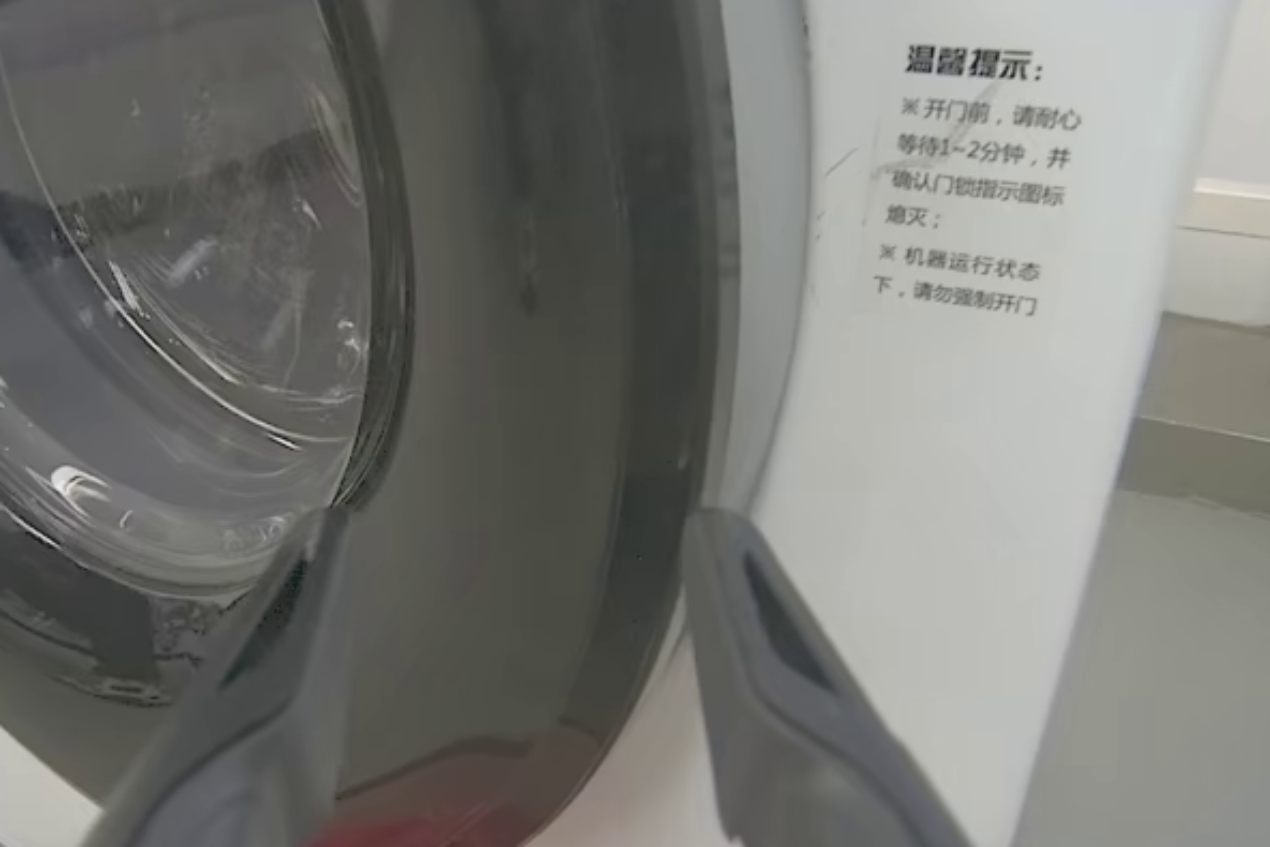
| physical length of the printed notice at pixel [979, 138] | 0.046 m |
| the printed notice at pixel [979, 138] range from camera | 0.173 m |
